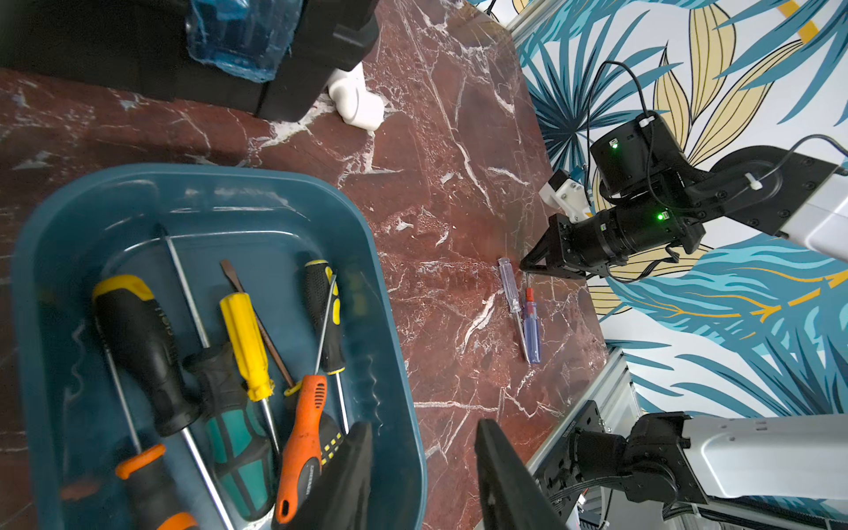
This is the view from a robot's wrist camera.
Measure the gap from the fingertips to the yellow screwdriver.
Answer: 15.9 centimeters.
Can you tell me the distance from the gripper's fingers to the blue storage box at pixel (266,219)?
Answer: 19.1 centimeters.
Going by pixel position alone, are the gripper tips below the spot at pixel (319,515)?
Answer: No.
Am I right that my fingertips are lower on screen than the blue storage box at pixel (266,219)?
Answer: Yes.
